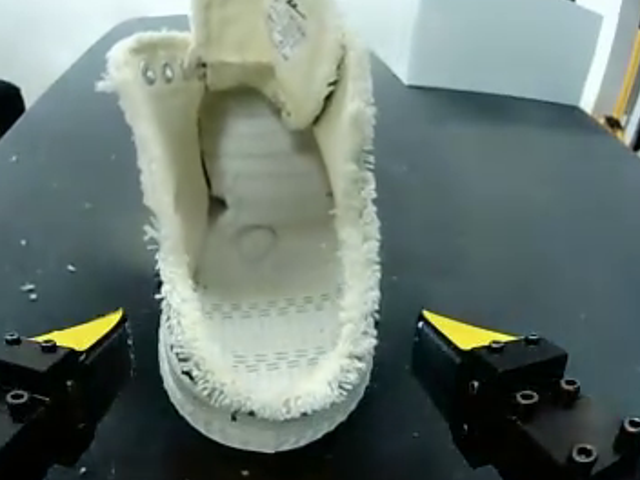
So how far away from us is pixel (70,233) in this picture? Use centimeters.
17.4
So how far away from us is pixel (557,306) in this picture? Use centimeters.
17.8
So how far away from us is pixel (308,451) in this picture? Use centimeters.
11.9
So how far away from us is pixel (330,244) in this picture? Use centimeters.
18.0
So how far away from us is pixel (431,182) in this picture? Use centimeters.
25.0
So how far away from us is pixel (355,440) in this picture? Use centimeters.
12.4
